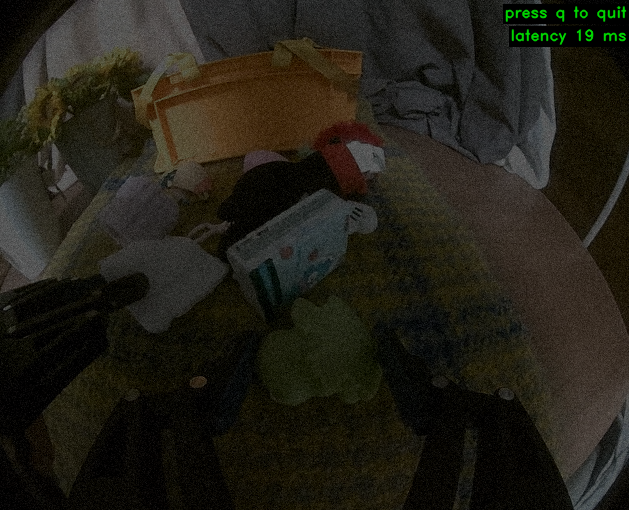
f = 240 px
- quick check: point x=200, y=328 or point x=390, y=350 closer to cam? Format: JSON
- {"value": "point x=390, y=350"}
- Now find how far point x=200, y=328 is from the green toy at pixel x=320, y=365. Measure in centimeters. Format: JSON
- {"value_cm": 8.6}
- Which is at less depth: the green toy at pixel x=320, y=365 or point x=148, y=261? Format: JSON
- {"value": "green toy at pixel x=320, y=365"}
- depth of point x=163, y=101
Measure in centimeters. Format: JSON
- {"value_cm": 19.5}
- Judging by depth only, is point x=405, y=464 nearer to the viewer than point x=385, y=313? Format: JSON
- {"value": true}
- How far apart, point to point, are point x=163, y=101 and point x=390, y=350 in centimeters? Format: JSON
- {"value_cm": 34.0}
